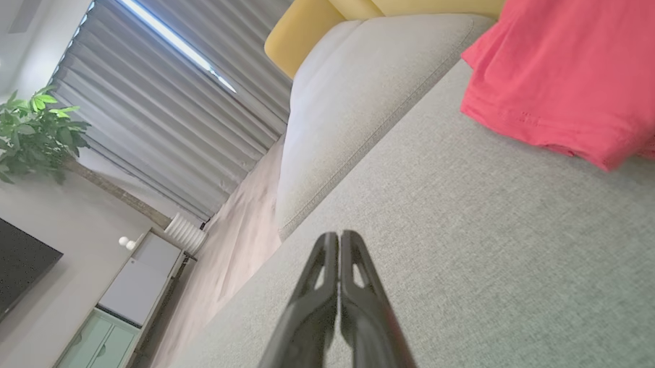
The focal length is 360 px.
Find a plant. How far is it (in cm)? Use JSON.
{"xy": [37, 134], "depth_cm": 275.1}
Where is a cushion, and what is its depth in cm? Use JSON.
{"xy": [349, 118], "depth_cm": 67.5}
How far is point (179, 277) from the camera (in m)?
3.27
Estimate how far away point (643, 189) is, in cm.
15.4
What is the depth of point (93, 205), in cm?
319.1
